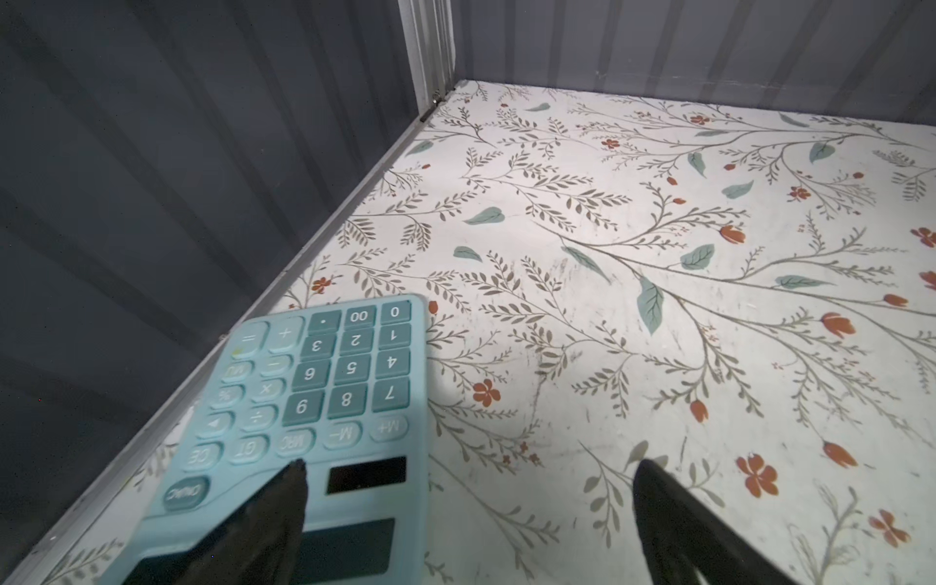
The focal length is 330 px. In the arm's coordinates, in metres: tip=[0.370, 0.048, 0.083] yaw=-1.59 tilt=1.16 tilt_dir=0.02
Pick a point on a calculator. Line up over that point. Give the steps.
Calculator: pixel (313, 391)
Spot straight below the gripper: (478, 518)
Gap right in the picture ≈ -0.080 m
Gap up in the picture ≈ 0.049 m
Picture right, in the arm's axes = (cos(yaw), sin(yaw)) = (cos(-1.59), sin(-1.59)) = (-0.019, -1.000)
Picture up, in the arm's axes = (-sin(yaw), cos(yaw)) = (1.000, -0.019)
Move = gap right × picture right + gap up × picture up = -0.080 × (-0.019, -1.000) + 0.049 × (1.000, -0.019) = (0.051, 0.079) m
Goal = tip + move = (0.370, 0.048) + (0.051, 0.079) = (0.421, 0.127) m
Length of the move = √(0.051² + 0.079²) = 0.094 m
Lined up before moving (within 0.02 m)? 0.094 ≥ 0.02, so no
